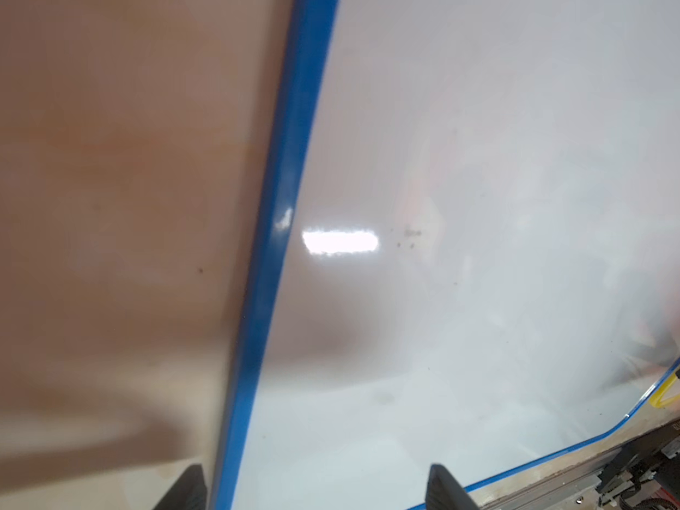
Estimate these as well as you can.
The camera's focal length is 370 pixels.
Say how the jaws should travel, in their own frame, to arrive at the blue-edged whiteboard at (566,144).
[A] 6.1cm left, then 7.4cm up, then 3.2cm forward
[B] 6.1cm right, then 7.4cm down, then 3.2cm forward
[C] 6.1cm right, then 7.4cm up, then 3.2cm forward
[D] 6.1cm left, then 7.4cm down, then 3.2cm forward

[C]

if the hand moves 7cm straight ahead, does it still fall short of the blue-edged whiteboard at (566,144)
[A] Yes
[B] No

[B]

